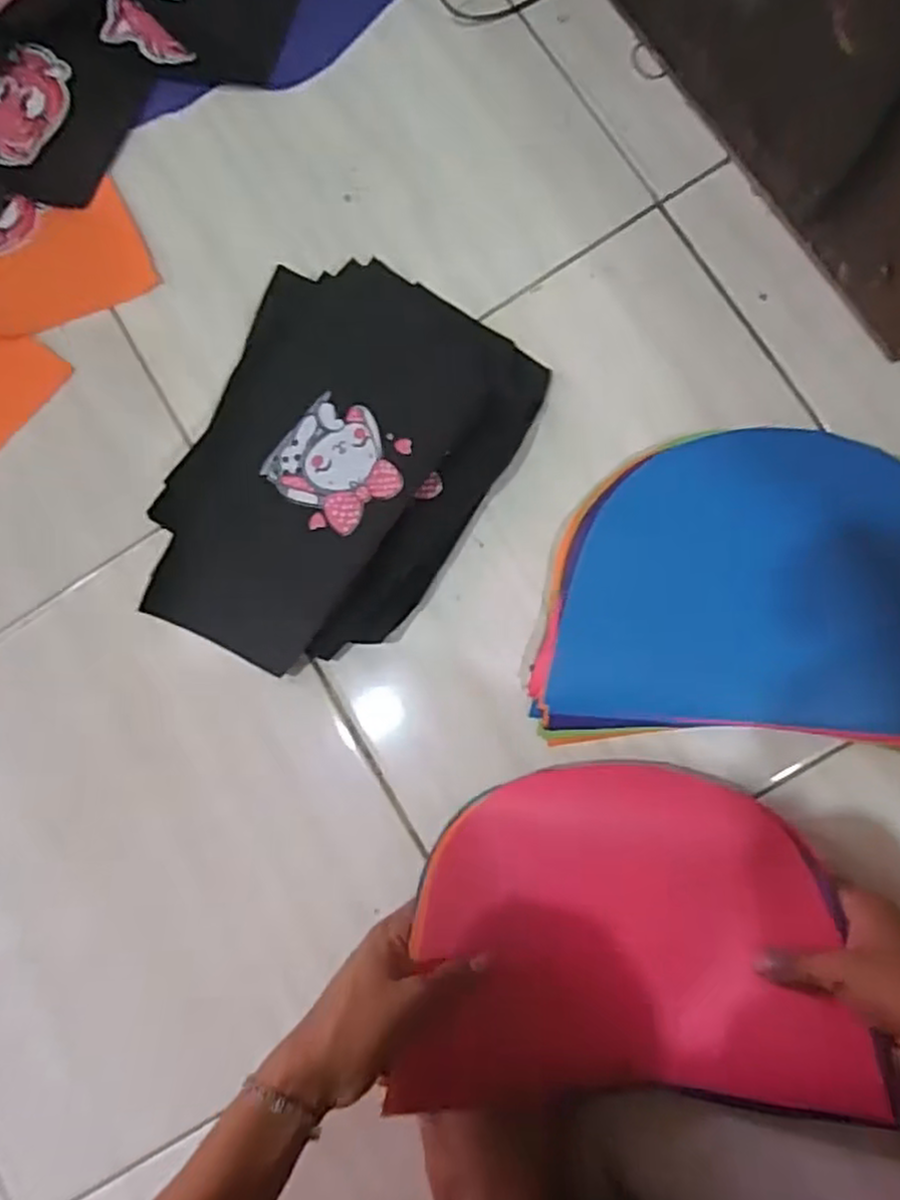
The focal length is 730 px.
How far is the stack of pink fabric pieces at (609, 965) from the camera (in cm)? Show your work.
Endpoints: (386, 1081), (899, 1078)
True size ≈ 31.7 cm
Size in the image = √((899 - 386)² + (1081 - 1078)²) = 513 px
Distance from the camera = focal length · true size / size in the image = 730 · 31.7 / 513 = 45.1 cm
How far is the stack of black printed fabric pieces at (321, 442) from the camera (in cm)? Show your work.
Endpoints: (432, 292), (237, 657)
True size ≈ 30.2 cm
Size in the image = √((432 - 237)² + (657 - 292)²) = 414 px
Distance from the camera = focal length · true size / size in the image = 730 · 30.2 / 414 = 53.3 cm
